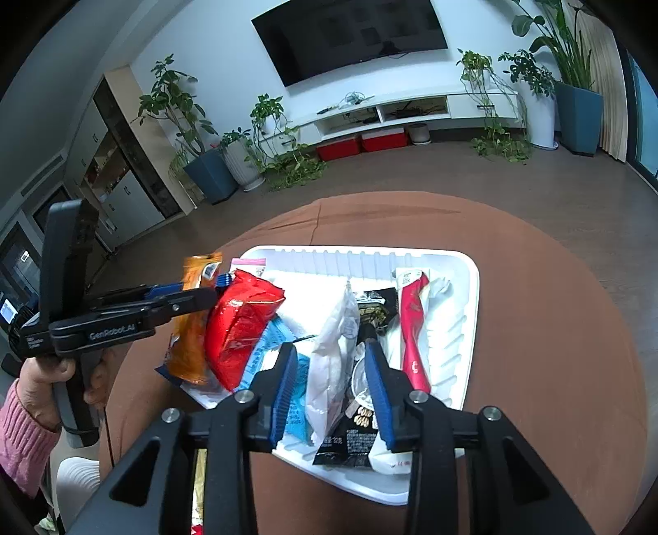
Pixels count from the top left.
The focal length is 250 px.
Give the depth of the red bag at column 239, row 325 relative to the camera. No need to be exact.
Approximately 7 in

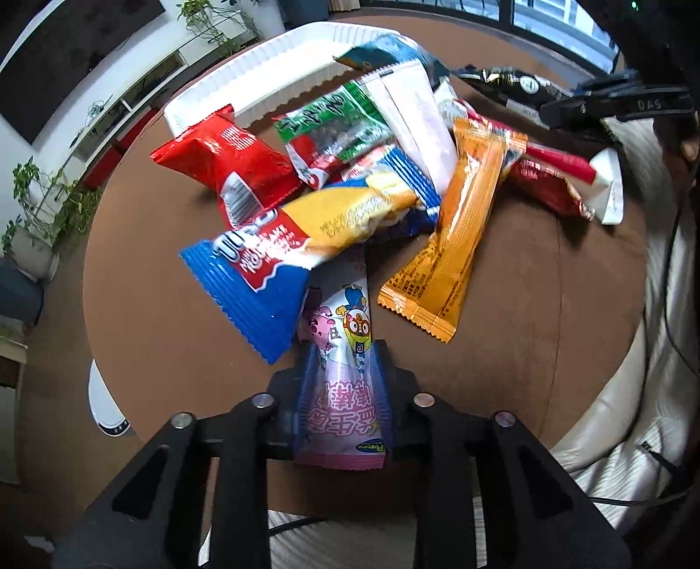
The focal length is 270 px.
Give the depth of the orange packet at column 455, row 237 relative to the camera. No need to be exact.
Approximately 5 in

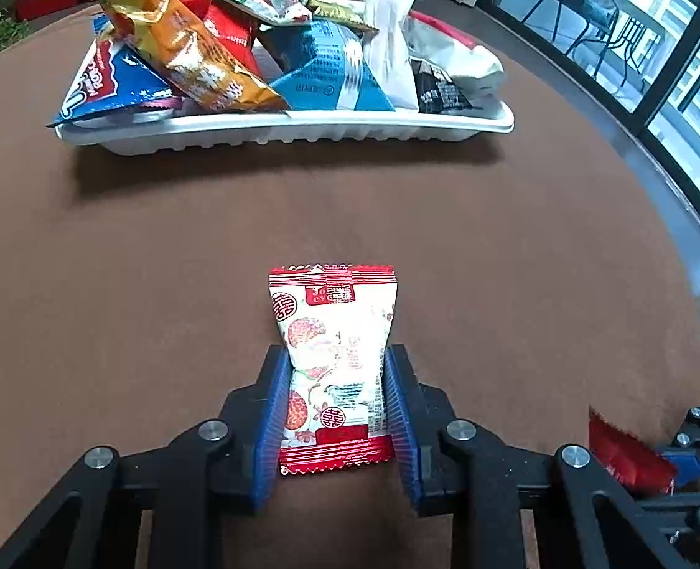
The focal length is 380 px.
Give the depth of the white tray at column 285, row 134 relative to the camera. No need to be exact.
Approximately 8 in

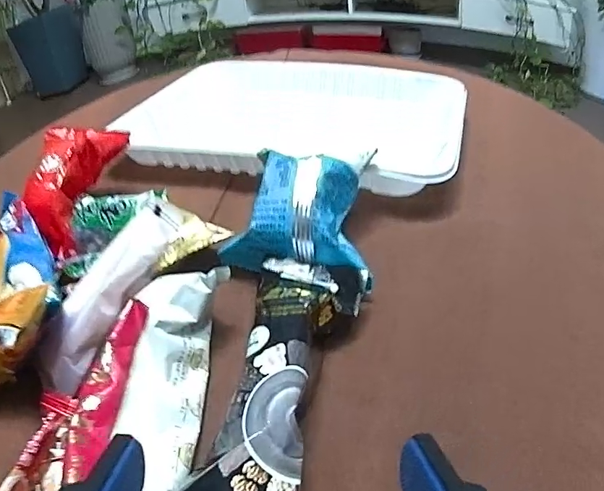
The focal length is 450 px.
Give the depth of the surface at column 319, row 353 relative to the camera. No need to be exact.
Approximately 7 in

